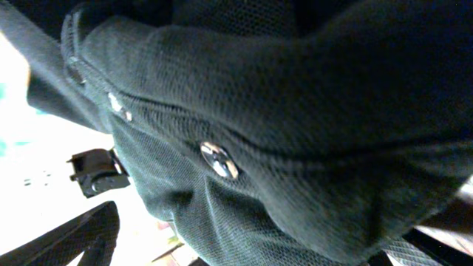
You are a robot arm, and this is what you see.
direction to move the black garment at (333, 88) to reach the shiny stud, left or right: left
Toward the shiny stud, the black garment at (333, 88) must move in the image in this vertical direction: down.
